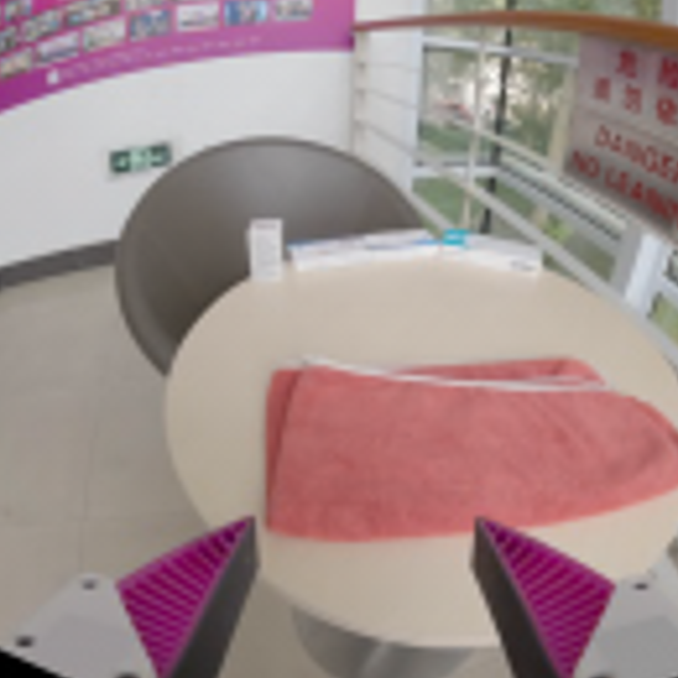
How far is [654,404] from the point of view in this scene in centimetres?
41.4

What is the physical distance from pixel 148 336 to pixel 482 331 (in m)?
0.713

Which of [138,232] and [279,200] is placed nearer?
[138,232]

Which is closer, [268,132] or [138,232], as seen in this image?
[138,232]

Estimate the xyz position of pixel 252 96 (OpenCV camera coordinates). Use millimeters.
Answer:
(-456, -1238, 2073)

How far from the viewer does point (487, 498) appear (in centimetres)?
31.8

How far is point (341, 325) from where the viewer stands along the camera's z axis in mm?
536

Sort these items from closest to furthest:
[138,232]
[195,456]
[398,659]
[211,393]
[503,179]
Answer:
1. [195,456]
2. [211,393]
3. [398,659]
4. [138,232]
5. [503,179]

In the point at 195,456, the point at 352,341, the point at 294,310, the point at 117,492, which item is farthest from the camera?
the point at 117,492

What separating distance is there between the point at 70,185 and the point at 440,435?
8.199 ft

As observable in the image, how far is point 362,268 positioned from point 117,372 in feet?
4.465

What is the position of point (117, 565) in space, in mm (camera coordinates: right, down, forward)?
(-606, 596, 1005)

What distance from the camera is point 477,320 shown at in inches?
21.27

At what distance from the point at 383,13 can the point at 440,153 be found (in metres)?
0.992

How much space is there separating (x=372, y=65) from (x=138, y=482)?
2181 millimetres

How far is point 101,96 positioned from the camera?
185.0 cm

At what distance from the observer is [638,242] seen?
1418 mm

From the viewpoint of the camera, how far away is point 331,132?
2.285m

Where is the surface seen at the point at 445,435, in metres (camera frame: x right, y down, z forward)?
(0.089, 0.080, 0.369)

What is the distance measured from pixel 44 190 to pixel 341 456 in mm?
2535

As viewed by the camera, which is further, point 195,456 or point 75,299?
point 75,299

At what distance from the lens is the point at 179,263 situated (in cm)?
110.6

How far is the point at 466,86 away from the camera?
2.300 metres
